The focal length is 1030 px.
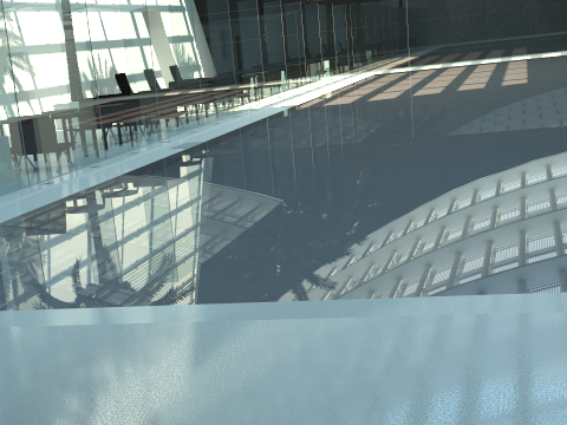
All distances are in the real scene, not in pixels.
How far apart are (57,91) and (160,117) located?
4456 mm

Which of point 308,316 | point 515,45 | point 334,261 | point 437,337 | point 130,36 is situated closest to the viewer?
point 437,337

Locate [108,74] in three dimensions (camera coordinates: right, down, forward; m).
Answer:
(-2.90, -2.25, 17.19)

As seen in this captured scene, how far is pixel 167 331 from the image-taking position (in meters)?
5.87

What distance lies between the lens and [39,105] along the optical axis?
14.6m

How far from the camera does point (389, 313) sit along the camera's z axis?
19.4 ft

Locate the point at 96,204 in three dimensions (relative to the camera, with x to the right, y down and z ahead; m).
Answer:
(-2.17, -0.09, 11.91)

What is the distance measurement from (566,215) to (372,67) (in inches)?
1355

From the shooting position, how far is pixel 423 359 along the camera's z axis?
495 centimetres

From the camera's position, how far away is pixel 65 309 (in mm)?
6803

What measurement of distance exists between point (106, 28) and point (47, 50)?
2420 mm

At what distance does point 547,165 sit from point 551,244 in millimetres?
4116

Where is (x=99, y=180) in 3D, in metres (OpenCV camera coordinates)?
(-2.56, -0.45, 14.37)

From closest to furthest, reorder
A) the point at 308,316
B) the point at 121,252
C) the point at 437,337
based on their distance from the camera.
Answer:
the point at 437,337
the point at 308,316
the point at 121,252

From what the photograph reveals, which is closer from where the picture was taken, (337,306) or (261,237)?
(337,306)

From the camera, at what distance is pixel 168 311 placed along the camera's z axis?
256 inches

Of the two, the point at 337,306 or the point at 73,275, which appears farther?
the point at 73,275

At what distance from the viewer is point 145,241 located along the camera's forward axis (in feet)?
30.1

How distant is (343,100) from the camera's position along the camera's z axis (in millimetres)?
26446

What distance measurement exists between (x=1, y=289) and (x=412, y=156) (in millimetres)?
7020

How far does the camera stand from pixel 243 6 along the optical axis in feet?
85.6

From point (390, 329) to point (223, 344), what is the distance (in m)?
0.89
